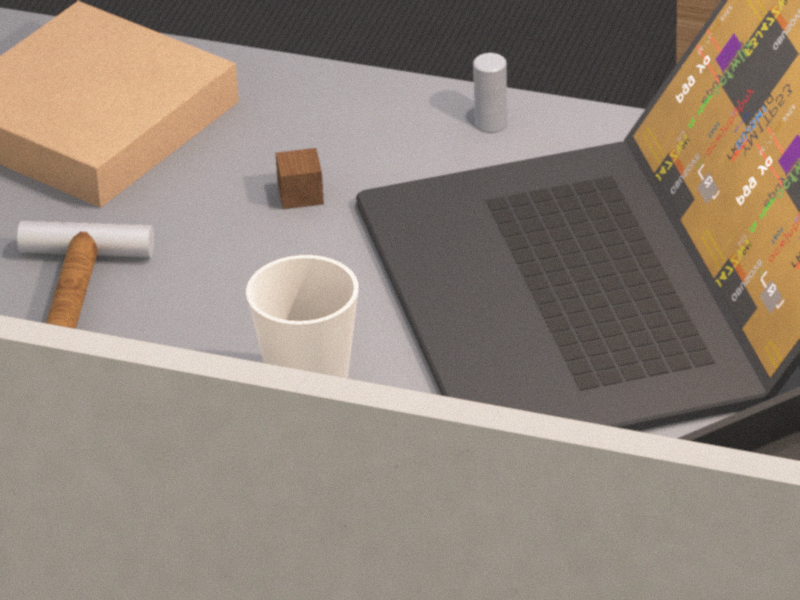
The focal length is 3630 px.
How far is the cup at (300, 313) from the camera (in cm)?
279.2
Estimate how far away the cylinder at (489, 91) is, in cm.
321.6
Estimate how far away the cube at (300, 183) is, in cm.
311.1
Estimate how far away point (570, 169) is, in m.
3.06
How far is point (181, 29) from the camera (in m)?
4.99
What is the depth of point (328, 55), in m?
4.93
